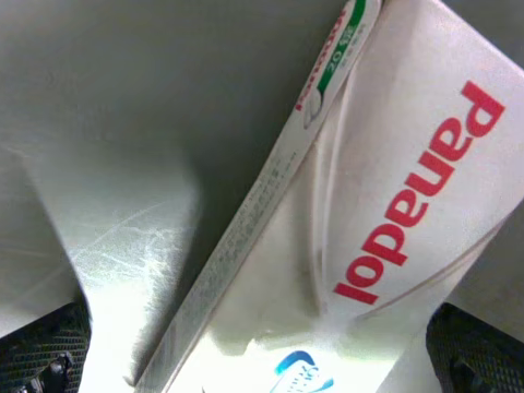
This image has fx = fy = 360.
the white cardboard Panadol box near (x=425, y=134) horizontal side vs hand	right
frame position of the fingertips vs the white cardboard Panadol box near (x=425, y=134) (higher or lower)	lower
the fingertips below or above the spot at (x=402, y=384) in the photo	above
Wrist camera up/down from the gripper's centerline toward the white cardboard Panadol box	up
